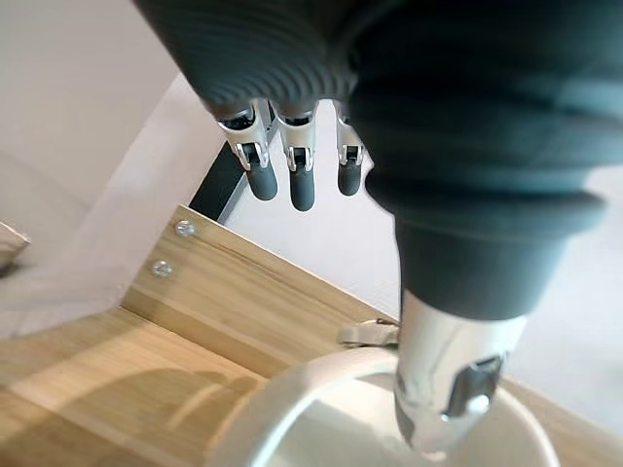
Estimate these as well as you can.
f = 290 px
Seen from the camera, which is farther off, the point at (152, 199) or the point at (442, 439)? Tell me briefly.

It would be the point at (152, 199).

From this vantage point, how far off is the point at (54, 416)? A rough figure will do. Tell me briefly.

It's about 6 centimeters away.

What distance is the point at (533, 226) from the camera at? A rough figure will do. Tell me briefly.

About 5 centimeters from the camera.

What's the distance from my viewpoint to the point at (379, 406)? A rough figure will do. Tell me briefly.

15 centimeters from the camera.

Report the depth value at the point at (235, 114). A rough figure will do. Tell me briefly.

Around 10 centimeters.

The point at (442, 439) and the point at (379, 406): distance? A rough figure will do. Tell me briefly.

Straight line: 9 centimeters.

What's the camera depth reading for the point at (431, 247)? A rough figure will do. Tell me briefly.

About 6 centimeters from the camera.

